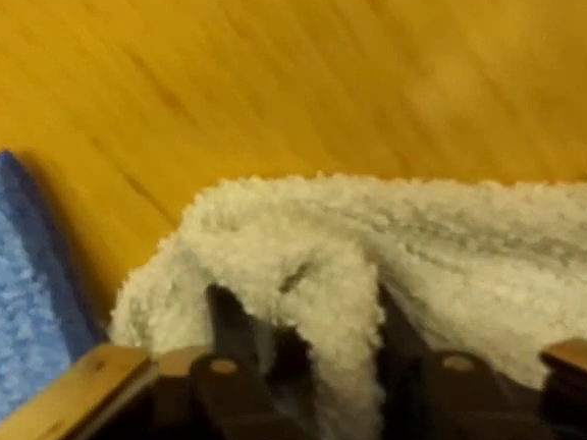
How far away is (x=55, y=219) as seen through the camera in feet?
0.553

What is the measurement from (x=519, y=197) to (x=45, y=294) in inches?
4.08

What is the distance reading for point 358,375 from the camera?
0.465 ft

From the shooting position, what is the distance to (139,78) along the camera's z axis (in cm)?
15.7

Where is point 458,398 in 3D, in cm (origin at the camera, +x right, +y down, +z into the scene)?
(2.4, 2.7, 11.6)

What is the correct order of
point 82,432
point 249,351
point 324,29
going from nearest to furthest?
point 82,432 → point 249,351 → point 324,29

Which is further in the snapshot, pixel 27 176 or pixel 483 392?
pixel 27 176

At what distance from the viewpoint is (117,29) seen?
15.2cm

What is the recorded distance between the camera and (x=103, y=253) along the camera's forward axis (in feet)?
0.577

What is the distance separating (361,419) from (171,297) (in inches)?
1.91

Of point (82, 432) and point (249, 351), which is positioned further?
point (249, 351)

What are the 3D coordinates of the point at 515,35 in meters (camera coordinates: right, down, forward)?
(0.043, -0.036, 0.158)

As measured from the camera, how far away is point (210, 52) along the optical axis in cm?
15.5

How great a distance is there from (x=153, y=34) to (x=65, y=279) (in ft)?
0.189

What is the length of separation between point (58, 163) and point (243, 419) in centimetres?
8.7

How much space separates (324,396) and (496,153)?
0.066 m

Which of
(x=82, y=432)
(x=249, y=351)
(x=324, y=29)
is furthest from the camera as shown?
(x=324, y=29)

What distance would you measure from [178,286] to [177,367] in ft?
0.110

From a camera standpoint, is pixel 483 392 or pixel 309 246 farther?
pixel 309 246

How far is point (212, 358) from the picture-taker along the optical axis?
0.411 feet

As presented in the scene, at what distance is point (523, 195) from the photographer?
168 millimetres

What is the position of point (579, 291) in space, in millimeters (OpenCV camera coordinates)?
(60, 16, 169)

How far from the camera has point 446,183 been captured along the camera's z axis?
0.169 m
